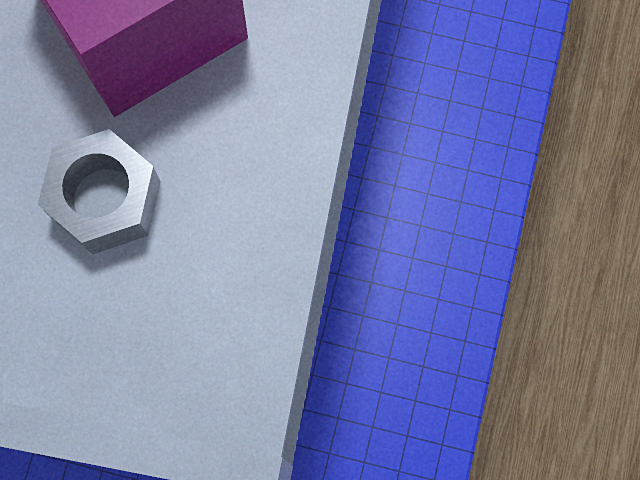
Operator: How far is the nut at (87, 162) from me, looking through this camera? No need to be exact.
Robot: 40 centimetres
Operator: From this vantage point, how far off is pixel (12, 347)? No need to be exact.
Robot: 40 centimetres
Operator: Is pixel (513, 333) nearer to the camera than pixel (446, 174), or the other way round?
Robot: pixel (446, 174)
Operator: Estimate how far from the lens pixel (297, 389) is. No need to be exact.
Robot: 59 centimetres
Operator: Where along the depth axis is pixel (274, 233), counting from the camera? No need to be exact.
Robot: 41 centimetres
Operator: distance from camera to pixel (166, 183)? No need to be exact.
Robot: 41 centimetres
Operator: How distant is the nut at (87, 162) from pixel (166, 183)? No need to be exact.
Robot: 3 centimetres
